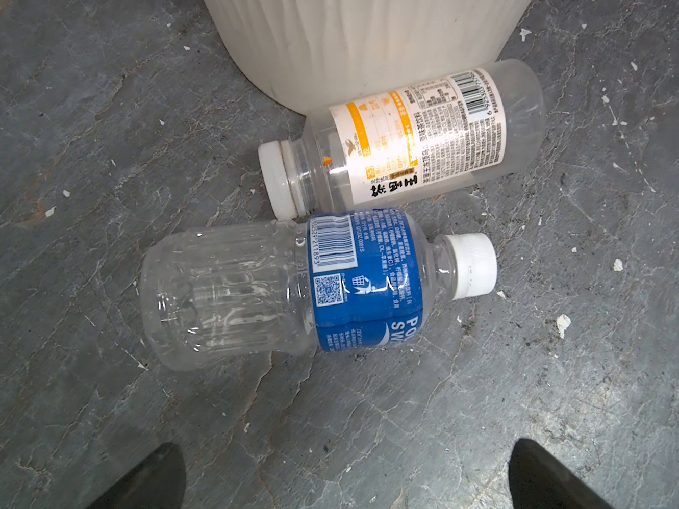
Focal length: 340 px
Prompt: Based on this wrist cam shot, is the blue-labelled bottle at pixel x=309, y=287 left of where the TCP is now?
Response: yes

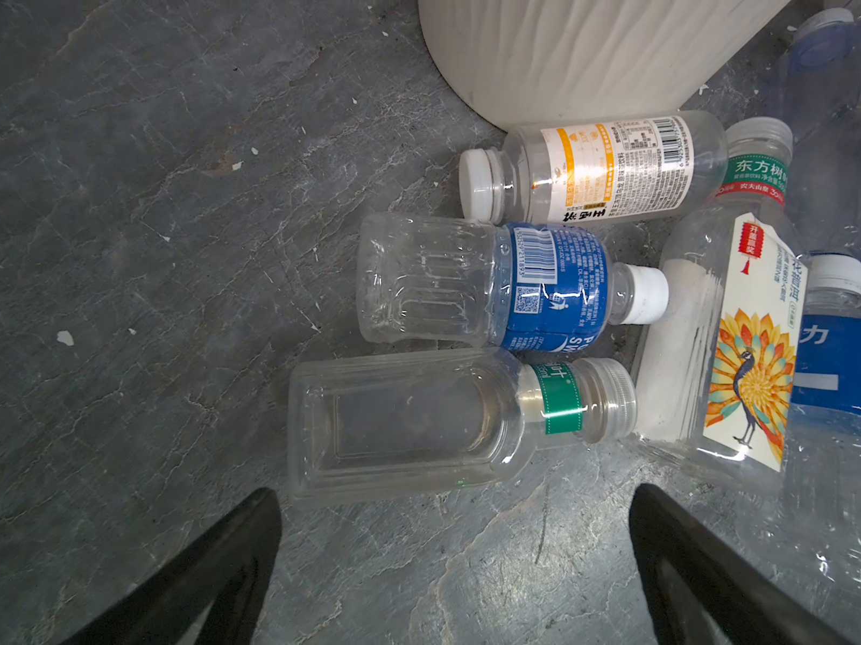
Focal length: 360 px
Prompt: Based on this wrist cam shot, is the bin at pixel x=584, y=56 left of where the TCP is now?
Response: no

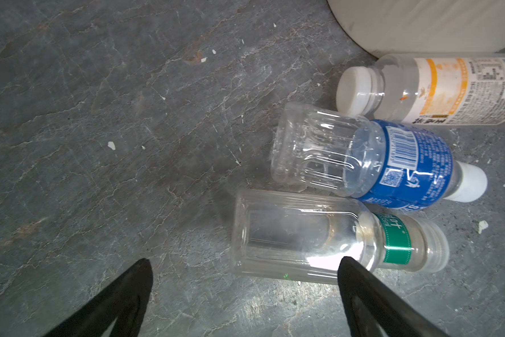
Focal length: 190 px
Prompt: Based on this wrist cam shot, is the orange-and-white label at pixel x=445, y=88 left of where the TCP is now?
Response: no

